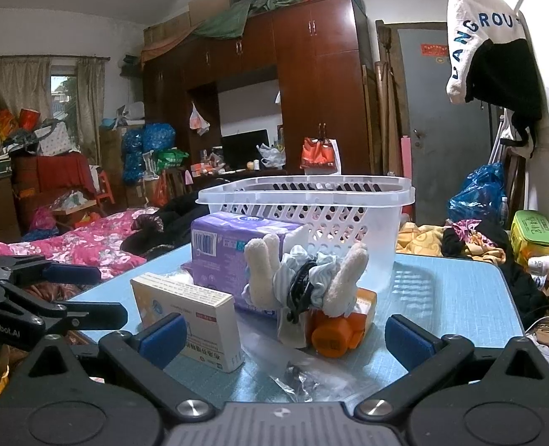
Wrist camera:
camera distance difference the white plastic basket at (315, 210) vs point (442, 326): 6.9 cm.
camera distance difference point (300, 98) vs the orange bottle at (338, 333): 233.4 cm.
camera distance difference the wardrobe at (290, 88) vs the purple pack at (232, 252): 226.8 cm.
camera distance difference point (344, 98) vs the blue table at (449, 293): 205.2 cm.
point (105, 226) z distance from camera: 198.4 cm.
